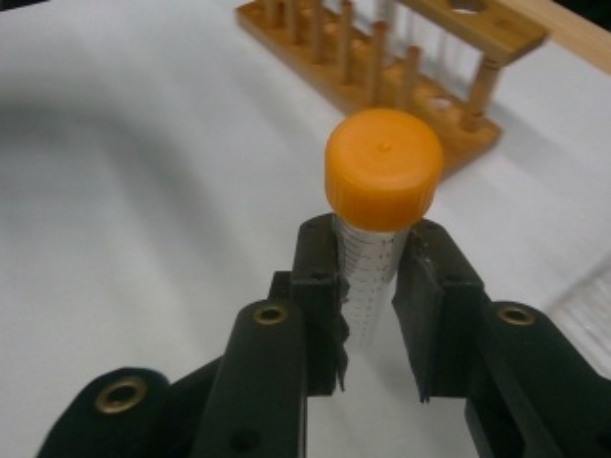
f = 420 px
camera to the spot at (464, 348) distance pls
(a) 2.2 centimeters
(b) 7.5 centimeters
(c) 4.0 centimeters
(b)

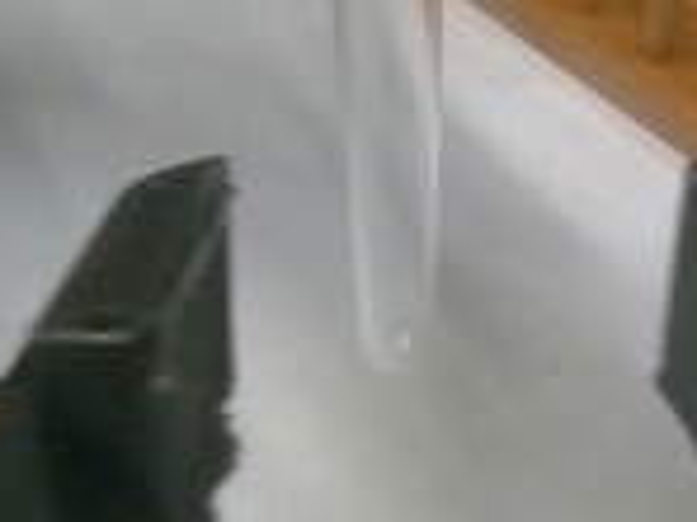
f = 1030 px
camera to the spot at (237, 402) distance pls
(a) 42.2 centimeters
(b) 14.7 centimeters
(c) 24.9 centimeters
(c)

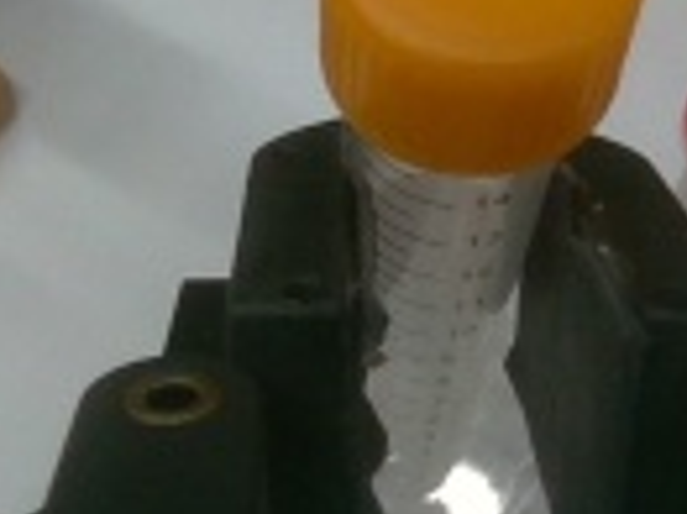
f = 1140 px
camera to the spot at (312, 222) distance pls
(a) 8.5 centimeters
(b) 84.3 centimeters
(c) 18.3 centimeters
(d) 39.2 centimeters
(a)

